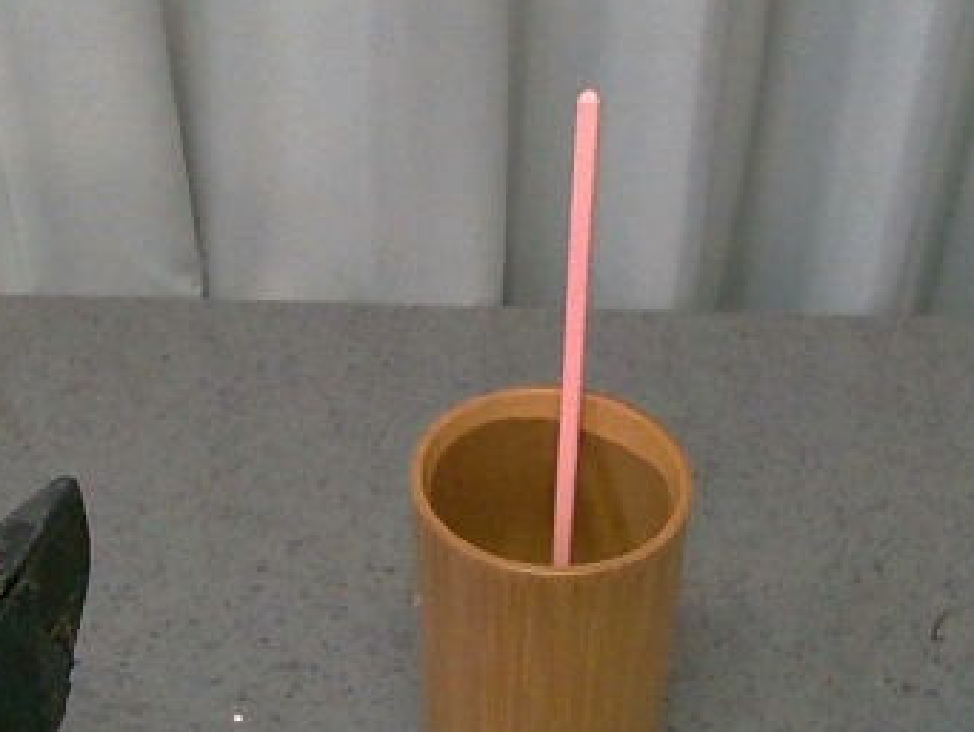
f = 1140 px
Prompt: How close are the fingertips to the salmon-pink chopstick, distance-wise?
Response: Roughly 27.1 cm

